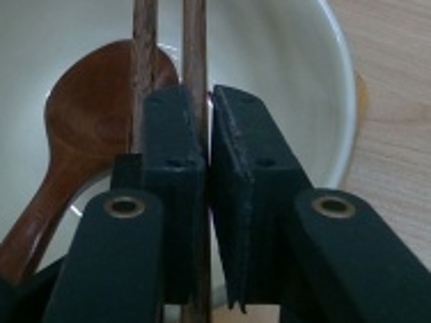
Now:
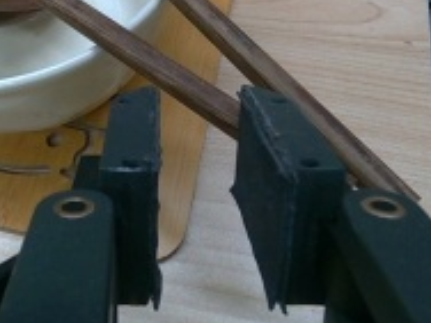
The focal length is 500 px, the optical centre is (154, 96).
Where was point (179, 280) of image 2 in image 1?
out of view
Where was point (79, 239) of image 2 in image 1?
on the gripper
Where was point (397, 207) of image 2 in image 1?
on the gripper
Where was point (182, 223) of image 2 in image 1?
out of view
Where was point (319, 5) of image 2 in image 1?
out of view
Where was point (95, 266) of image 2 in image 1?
on the gripper
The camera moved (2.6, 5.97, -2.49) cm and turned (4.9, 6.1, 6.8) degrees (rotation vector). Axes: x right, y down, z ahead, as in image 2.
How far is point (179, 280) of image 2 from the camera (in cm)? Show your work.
In image 1: out of view, so can't triangulate
Depth ≈ 16.4 cm
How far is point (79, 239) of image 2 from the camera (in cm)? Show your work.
In image 1: it moves with the camera, so can't triangulate
Depth ≈ 6.3 cm
